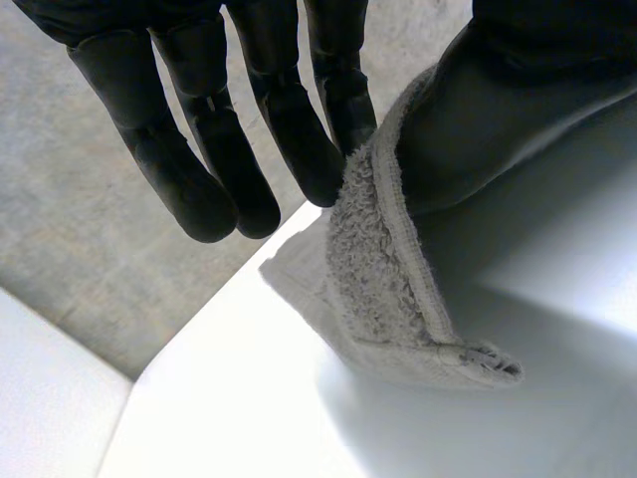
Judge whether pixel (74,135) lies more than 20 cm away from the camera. yes
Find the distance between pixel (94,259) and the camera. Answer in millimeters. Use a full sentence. The camera is separated from pixel (94,259) by 561 mm.
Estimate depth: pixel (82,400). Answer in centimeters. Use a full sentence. Pixel (82,400) has a depth from the camera of 47.4 cm.
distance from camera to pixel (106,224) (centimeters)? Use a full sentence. The z-distance from the camera to pixel (106,224) is 55.8 cm.
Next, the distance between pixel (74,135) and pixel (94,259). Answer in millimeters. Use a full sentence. In the real scene, pixel (74,135) and pixel (94,259) are separated by 174 mm, point to point.
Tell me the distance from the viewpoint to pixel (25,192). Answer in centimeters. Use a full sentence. Pixel (25,192) is at a depth of 52.5 cm.
